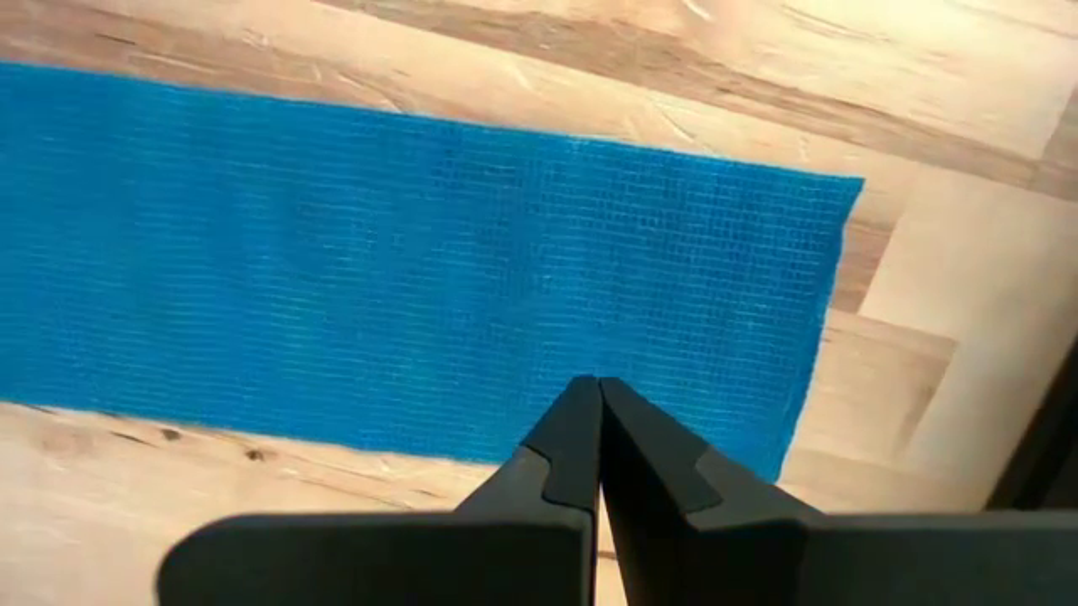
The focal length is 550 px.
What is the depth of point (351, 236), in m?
0.15
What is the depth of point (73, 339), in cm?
16.4
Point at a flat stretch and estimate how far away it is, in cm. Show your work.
Location: (388, 288)
Edge pixels: (388, 450), (432, 119)
Size in pixels = √((432 − 388)² + (450 − 119)²) = 334 px
True size ≈ 10.0 cm
Depth = focal length × true size / size in pixels = 550 × 10.0 / 334 = 16.5 cm
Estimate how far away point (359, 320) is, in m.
0.16
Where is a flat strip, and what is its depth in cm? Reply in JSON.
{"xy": [573, 344], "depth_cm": 15.8}
